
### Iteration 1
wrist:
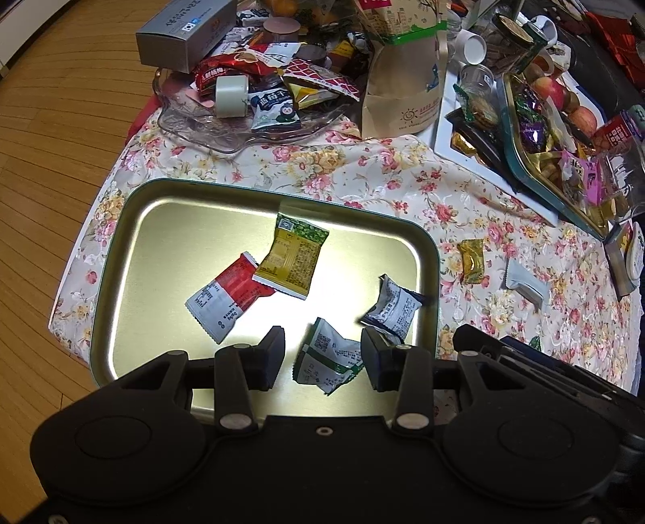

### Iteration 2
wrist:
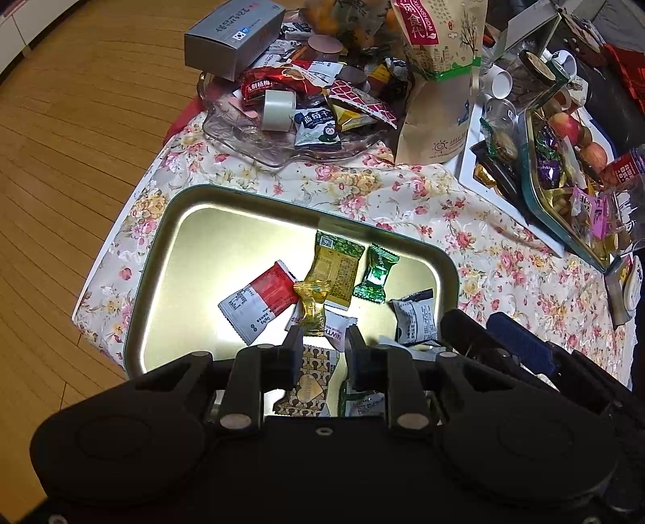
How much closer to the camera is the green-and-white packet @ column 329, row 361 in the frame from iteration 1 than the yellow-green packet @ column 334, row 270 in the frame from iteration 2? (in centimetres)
4.5
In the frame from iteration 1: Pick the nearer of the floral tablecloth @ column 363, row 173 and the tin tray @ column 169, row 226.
tin tray
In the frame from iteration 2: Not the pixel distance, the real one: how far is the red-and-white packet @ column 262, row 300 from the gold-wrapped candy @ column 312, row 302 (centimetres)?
4.6
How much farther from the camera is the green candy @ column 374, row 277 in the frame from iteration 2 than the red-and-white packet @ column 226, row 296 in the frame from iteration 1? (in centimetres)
5.3
